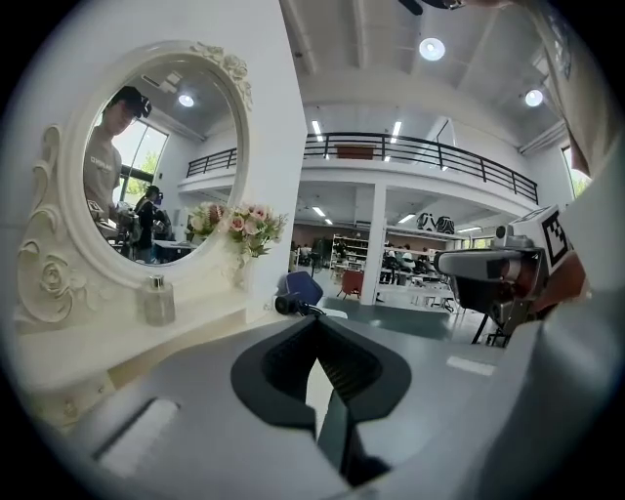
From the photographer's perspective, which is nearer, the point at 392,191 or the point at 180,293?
the point at 180,293

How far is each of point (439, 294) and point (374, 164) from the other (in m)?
3.403

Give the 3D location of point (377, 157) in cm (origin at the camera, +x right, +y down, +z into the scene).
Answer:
(138.9, -201.7, 282.4)

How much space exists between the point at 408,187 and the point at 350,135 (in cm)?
179.7

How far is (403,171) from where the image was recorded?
2475 mm

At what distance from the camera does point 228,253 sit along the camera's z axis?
0.450m

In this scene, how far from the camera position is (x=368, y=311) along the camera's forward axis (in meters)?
2.573

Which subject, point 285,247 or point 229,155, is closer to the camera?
point 285,247

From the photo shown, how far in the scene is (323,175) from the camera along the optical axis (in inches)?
114.50

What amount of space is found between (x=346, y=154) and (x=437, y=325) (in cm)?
389.5

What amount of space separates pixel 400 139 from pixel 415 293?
367.3 centimetres

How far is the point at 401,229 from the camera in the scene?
283.3cm

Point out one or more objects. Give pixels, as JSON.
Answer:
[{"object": "container", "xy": [158, 302]}]

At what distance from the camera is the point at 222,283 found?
0.444m

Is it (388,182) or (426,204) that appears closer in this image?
(388,182)

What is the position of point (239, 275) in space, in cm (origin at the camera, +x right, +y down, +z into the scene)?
(-27.7, 10.2, 50.3)

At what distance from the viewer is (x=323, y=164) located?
9.373 ft

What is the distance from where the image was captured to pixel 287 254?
43.29 inches
